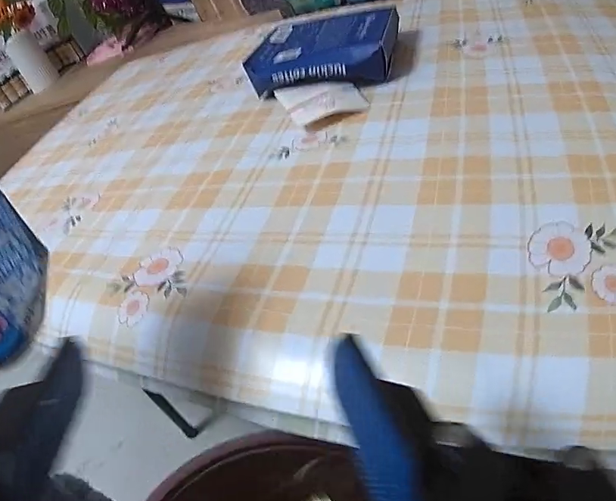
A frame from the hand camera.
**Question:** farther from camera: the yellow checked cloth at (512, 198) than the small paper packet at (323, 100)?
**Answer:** nope

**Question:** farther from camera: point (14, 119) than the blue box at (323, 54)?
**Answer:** yep

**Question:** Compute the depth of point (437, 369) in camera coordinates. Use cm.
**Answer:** 21.6 cm

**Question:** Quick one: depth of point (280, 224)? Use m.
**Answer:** 0.325 m

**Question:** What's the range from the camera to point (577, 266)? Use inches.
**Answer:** 8.9 in

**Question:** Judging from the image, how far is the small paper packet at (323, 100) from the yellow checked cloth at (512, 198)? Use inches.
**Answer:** 8.0 in

